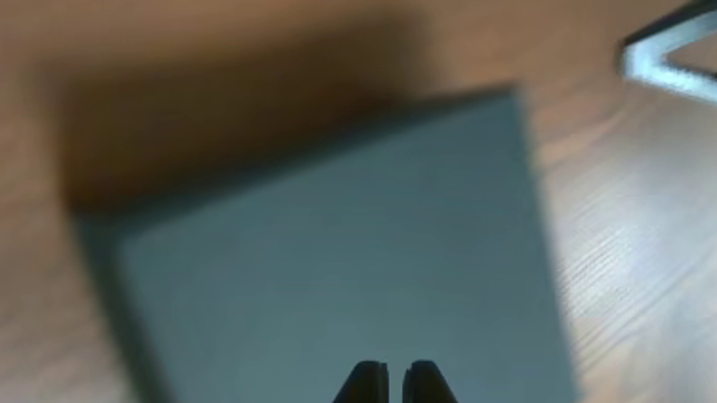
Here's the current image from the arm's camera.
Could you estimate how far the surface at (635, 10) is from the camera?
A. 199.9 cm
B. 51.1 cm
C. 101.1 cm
B
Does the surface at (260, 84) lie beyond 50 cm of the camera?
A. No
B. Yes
A
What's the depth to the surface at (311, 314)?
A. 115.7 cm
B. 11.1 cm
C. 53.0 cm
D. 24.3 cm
D
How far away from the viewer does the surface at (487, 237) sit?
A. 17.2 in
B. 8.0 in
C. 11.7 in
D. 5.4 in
C
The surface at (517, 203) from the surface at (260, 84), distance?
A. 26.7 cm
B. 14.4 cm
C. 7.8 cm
B
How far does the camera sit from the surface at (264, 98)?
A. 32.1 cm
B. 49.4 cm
A
